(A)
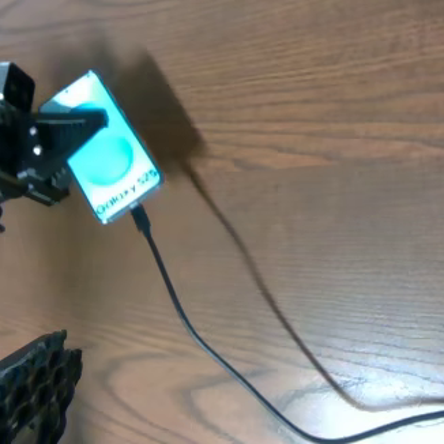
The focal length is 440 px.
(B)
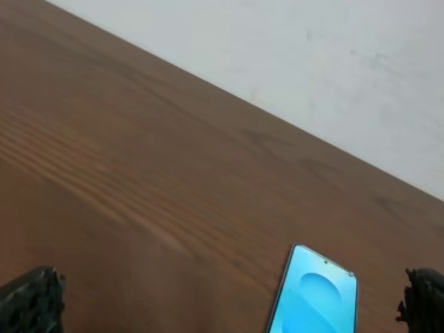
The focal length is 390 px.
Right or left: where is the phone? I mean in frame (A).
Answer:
Left
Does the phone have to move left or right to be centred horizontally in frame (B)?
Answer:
Left
